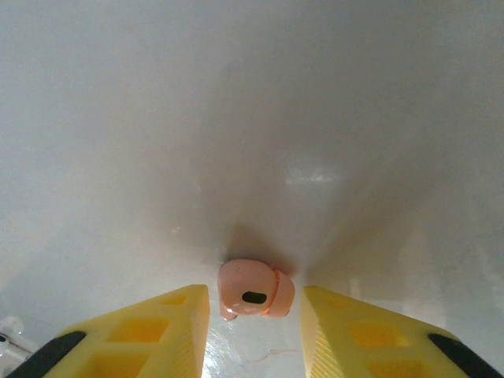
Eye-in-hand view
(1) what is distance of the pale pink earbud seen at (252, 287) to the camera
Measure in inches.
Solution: about 3.2 inches
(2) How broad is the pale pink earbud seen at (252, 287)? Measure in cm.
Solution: about 2.1 centimeters
